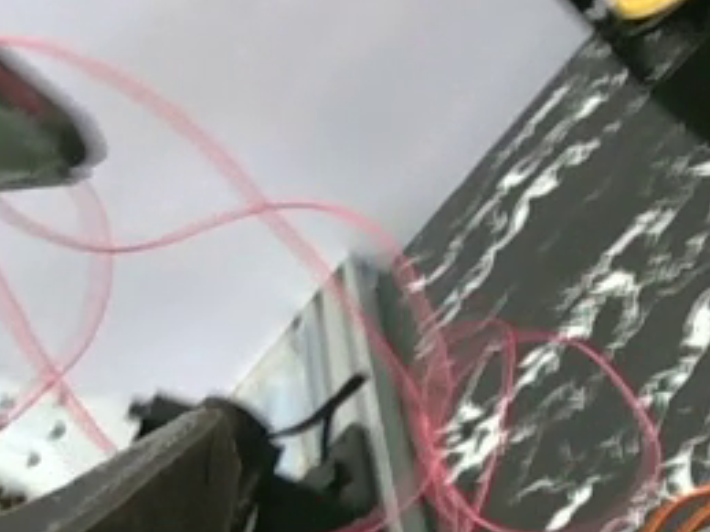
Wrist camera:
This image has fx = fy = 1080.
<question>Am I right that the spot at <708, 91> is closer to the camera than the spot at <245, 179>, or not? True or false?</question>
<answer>True</answer>
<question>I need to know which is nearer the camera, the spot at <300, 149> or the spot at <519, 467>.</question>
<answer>The spot at <519, 467> sits closer.</answer>
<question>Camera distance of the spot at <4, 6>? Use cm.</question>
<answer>Around 78.1 centimetres.</answer>
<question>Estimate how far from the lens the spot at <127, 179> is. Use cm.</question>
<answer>I'd say 85.4 centimetres.</answer>
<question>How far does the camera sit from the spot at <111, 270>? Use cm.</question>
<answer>I'd say 89.3 centimetres.</answer>
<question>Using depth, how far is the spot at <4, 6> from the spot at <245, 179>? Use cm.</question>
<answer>Just about 20.2 centimetres.</answer>
